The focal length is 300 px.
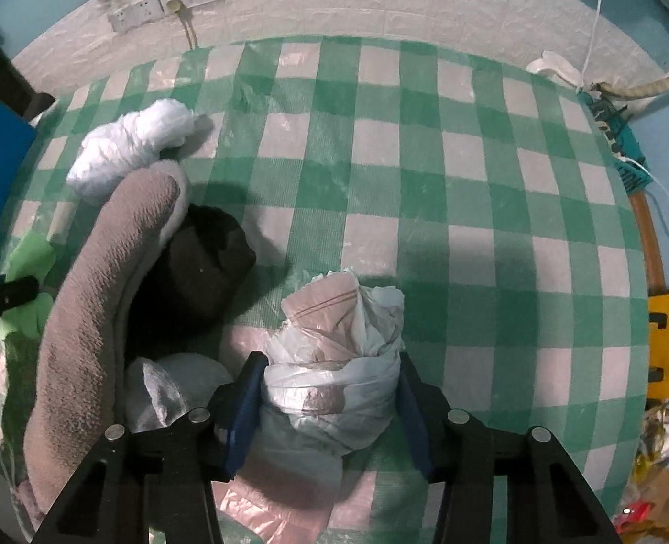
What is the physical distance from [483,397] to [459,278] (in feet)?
0.22

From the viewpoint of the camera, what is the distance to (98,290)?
0.265ft

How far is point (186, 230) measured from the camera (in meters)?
0.11

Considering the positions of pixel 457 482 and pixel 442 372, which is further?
pixel 442 372

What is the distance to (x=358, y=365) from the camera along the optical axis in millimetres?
93

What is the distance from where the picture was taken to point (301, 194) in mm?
167

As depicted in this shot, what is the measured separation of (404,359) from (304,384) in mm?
40

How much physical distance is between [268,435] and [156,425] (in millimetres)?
47

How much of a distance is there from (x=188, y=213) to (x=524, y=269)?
185 millimetres

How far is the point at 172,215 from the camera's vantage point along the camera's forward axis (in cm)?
11.0

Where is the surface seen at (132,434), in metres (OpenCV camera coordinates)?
(-0.058, 0.046, 0.061)

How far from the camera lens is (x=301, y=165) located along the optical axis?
171mm

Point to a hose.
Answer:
(647, 90)

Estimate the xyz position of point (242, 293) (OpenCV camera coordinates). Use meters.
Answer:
(-0.049, 0.011, 0.153)

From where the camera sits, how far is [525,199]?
16.2cm

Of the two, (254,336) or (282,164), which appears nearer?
(254,336)

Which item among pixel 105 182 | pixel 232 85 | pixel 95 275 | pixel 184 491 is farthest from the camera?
pixel 232 85

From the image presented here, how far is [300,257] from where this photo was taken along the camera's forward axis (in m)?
0.16
